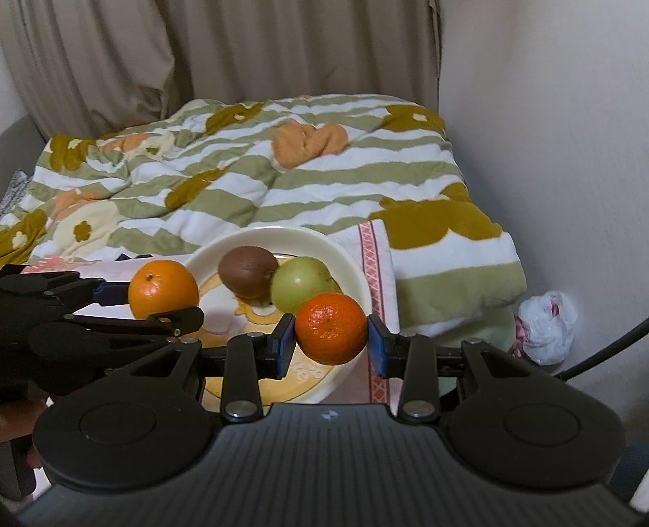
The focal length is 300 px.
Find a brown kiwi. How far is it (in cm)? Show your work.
Position in the image: (246, 269)
Opposite edges: (238, 296), (255, 246)
Size in pixels = sqrt((255 - 238)^2 + (296 - 246)^2) = 53 px
Physical size: about 4.9 cm
Distance = focal length * physical size / size in pixels = 300 * 4.9 / 53 = 27.7 cm
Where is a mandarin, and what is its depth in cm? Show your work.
Position in the image: (329, 322)
Opposite edges: (330, 292), (330, 365)
Size in pixels = 365 - 292 = 73 px
Physical size: about 3.2 cm
Distance = focal length * physical size / size in pixels = 300 * 3.2 / 73 = 13.2 cm
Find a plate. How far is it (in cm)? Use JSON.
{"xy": [309, 381], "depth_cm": 22.8}
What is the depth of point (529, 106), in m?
0.532
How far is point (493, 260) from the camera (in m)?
0.404
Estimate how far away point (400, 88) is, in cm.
121.3
